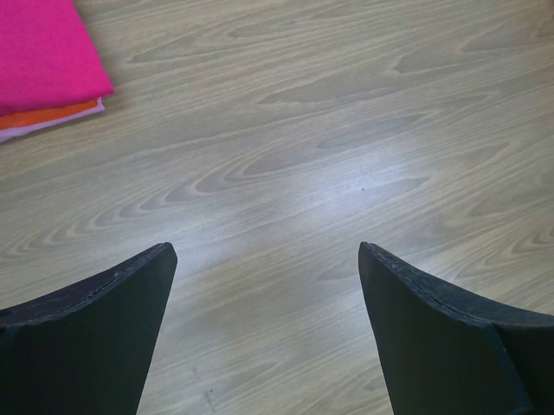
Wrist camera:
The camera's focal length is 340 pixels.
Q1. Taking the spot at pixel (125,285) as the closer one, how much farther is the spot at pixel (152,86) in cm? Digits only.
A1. 28.7

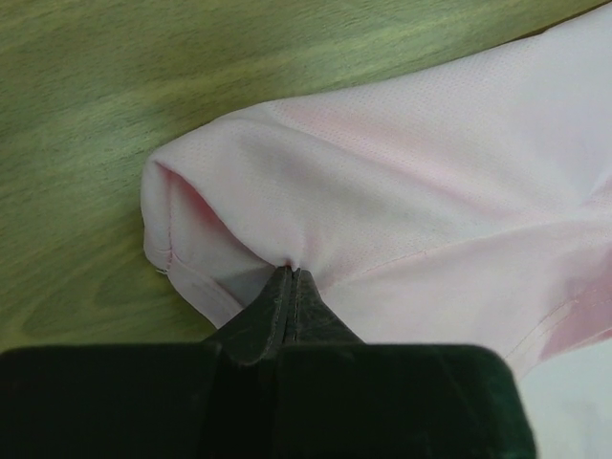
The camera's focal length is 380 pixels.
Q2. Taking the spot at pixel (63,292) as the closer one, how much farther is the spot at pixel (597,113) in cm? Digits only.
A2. 3.4

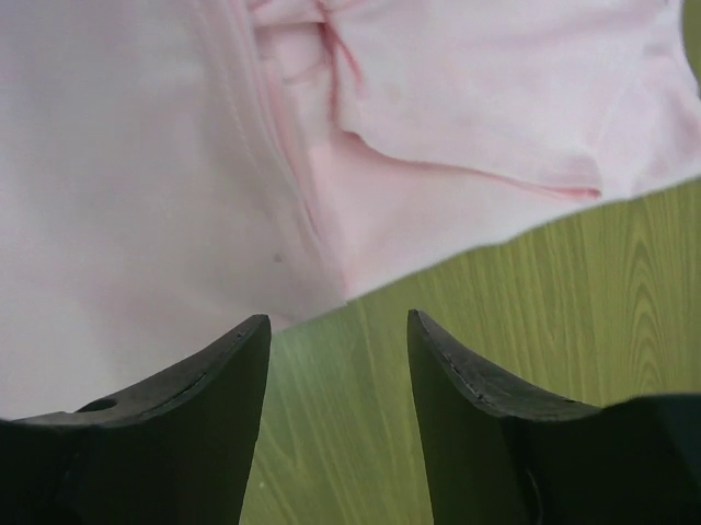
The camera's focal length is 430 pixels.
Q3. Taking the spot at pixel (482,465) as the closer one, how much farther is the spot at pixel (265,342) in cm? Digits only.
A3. 7.5

